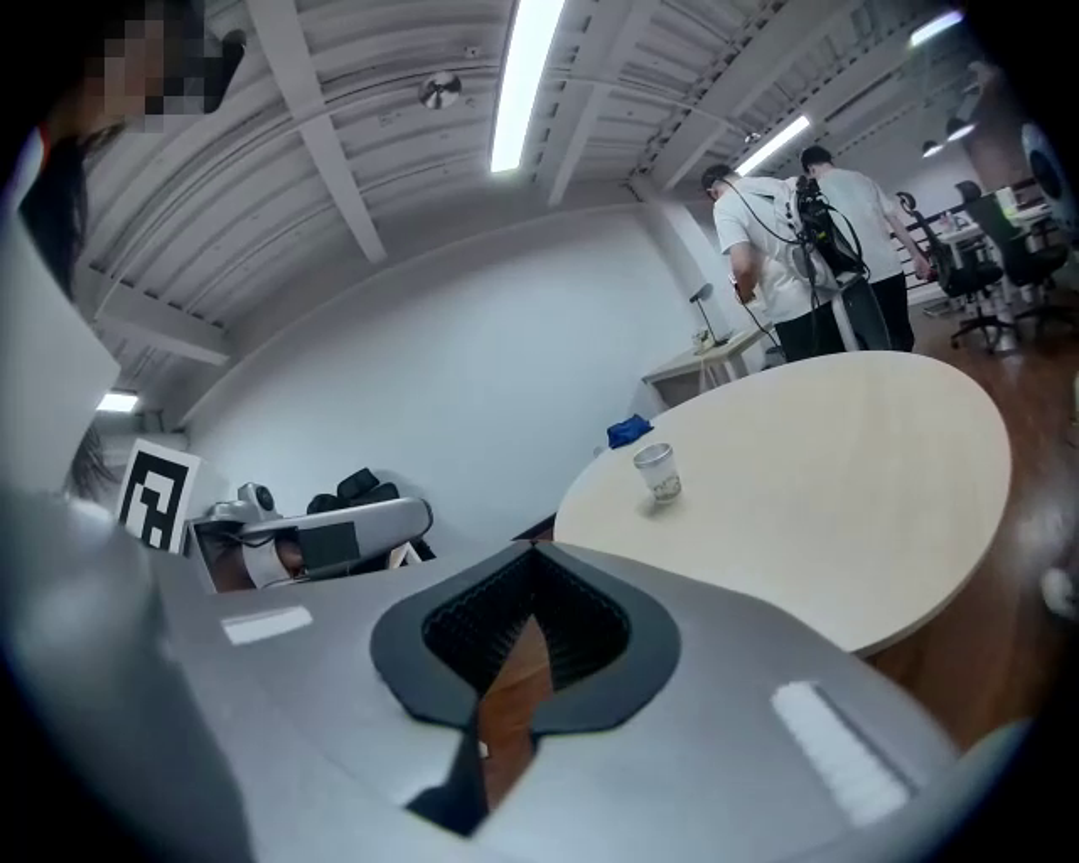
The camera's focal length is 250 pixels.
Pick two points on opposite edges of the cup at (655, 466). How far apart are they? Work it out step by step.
Actual span ≈ 10.0 cm
Edges: (650, 446), (664, 500)
Span in the image = √((664 − 650)² + (500 − 446)²) = 56 px
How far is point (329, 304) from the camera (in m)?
1.645
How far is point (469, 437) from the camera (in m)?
1.925
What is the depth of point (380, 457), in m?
1.765
